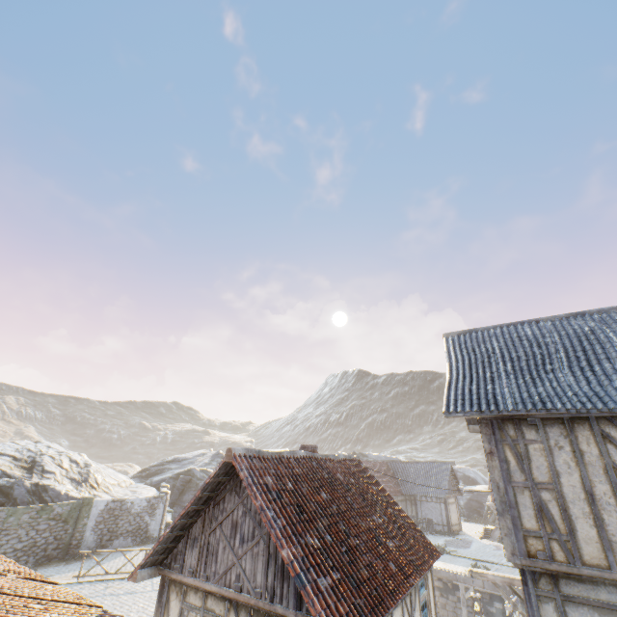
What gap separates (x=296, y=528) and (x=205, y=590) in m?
3.11

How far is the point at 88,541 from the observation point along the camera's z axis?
1989 cm

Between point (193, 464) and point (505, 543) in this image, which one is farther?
point (193, 464)

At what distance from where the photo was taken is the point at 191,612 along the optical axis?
7629 millimetres

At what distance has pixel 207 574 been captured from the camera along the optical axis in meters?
7.52

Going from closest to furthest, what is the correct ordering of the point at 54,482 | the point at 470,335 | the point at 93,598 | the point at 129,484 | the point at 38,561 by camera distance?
the point at 470,335, the point at 93,598, the point at 38,561, the point at 54,482, the point at 129,484

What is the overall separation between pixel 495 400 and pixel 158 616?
1027cm

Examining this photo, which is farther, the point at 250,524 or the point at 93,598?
the point at 93,598

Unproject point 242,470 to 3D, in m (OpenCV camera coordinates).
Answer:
(-1.58, 3.88, 7.37)

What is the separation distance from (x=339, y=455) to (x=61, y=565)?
18.6 meters

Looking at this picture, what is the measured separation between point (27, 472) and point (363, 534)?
94.9 ft

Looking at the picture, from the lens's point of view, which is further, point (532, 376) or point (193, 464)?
point (193, 464)

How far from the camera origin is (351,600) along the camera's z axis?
616cm

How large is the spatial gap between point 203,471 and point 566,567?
120ft

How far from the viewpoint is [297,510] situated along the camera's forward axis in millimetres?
7461

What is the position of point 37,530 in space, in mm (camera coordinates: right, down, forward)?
(-15821, 12954, 17984)

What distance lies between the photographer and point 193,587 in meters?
7.81

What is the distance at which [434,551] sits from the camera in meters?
10.6

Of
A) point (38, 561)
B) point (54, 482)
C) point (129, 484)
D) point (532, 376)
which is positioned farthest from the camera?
point (129, 484)

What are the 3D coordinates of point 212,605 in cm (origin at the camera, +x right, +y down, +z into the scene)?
(-230, 714, 741)

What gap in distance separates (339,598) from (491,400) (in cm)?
540

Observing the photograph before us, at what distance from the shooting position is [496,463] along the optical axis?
290 inches

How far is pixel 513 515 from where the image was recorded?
6797mm
